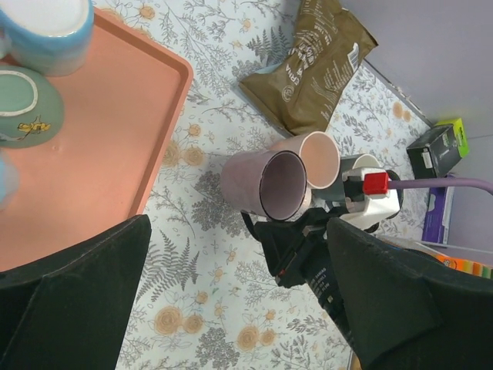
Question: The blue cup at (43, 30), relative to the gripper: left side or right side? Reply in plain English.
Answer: In the photo, the blue cup at (43, 30) is found to the left of the gripper.

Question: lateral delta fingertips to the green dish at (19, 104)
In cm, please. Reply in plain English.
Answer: The lateral move that lines the hand up with the green dish at (19, 104) is 20 cm to the left.

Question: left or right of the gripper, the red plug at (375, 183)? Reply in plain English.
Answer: To grasp the red plug at (375, 183), the jaws have to slide right.

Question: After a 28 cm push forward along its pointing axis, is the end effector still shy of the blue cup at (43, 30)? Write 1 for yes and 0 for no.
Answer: 0

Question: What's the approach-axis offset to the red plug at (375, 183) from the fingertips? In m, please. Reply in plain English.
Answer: In the gripper's forward direction, the gap from the tips to the red plug at (375, 183) measures 0.08 m.

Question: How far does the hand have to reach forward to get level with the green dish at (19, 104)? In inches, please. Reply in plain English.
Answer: The approach depth from the fingertips to the green dish at (19, 104) is about 6 in.

